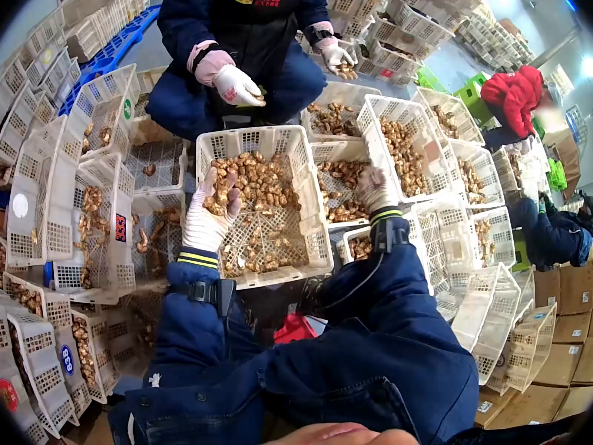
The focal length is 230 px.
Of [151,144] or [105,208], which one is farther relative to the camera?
[151,144]

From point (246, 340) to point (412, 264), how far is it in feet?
1.24

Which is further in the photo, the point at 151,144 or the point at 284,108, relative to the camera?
the point at 151,144

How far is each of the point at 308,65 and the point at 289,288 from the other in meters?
0.85

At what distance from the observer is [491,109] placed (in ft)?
4.21

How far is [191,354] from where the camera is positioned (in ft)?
0.98

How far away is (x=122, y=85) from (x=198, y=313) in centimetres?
114.9

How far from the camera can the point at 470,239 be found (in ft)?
2.68

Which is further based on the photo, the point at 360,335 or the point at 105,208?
the point at 105,208

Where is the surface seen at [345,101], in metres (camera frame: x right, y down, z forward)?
(0.284, -0.703, 1.159)

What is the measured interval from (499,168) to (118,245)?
226.9 cm

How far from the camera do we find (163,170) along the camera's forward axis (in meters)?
0.91

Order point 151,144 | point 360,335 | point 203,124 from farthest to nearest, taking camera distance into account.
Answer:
point 151,144 → point 203,124 → point 360,335

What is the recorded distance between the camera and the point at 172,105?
1.643 feet

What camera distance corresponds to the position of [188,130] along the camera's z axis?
599 millimetres

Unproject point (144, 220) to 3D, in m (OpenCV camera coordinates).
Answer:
(-0.674, -0.005, 0.847)

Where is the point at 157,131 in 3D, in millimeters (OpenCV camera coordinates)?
(-671, -438, 882)

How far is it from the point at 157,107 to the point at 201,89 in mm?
145

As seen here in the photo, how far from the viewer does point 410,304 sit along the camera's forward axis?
0.30 meters

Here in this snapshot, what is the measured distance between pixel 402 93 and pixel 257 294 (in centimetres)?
182.2

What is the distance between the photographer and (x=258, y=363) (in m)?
0.24

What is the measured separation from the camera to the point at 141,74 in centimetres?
84.9

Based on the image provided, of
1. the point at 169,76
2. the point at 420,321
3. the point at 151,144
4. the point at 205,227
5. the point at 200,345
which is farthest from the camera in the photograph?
the point at 151,144
